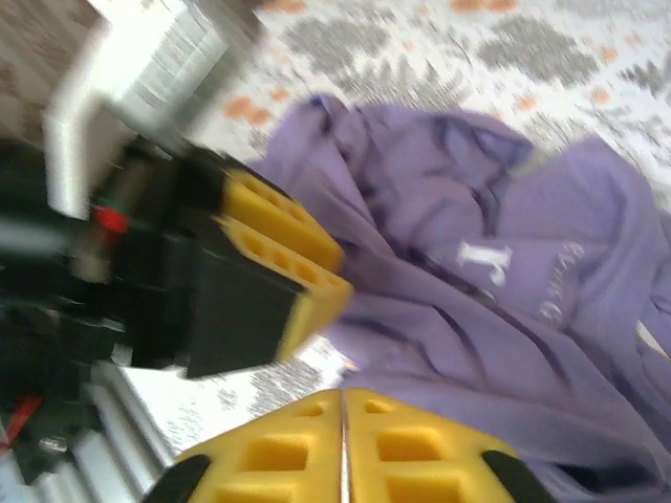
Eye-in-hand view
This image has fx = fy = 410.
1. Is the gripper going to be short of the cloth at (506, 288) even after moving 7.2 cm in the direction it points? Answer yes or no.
Yes
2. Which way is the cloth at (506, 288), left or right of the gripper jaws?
The answer is right.
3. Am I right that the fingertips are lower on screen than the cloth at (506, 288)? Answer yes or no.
Yes.
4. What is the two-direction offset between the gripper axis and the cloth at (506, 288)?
Go 10.7 cm to the right and 6.0 cm down.
